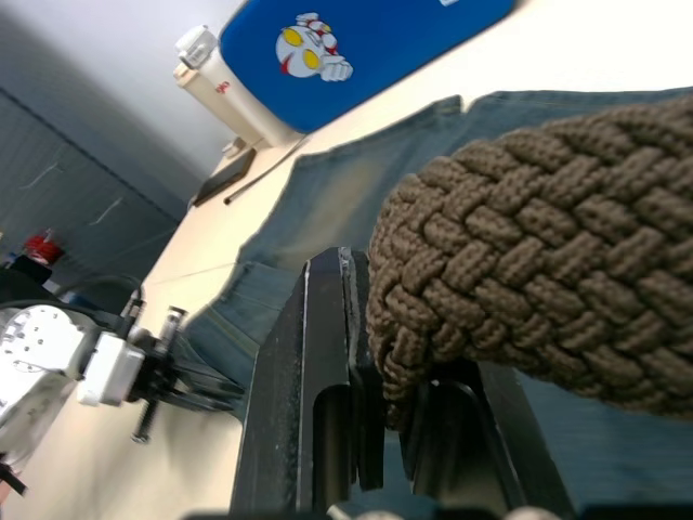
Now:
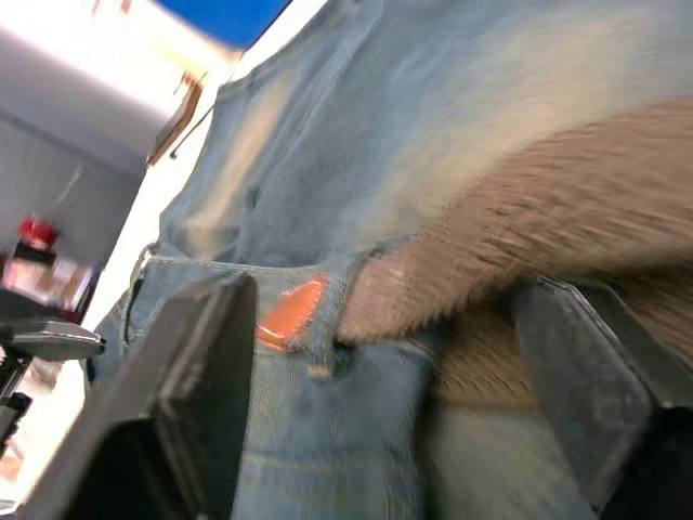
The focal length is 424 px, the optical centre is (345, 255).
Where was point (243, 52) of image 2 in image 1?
[305, 134]
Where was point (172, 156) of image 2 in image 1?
[226, 201]
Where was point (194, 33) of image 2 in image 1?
[267, 111]
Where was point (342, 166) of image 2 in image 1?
hidden
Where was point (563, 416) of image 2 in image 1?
on the gripper
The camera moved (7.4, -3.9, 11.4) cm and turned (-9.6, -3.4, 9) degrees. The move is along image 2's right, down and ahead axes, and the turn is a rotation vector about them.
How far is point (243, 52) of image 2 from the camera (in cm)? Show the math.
Match in image 1: (305, 134)
Lens distortion: small
With the camera's turn undone = (305, 134) rotated by (9.6, 3.4, -9) degrees = (303, 60)
Shift in x = 303 - 243 = 60 px
Pixels from centre = 303 - 345 = -42 px
Depth = (focal length * move right - pixels from centre * move ahead) / shift = (424 * 7.4 - (-42) * 11.4) / 60 = (3137.6 - (-478.8)) / 60 = 3616.4 / 60 = 60.3 cm
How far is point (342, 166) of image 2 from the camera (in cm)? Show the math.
Match in image 1: hidden, so can't triangulate
Depth by eye: about 22.8 cm
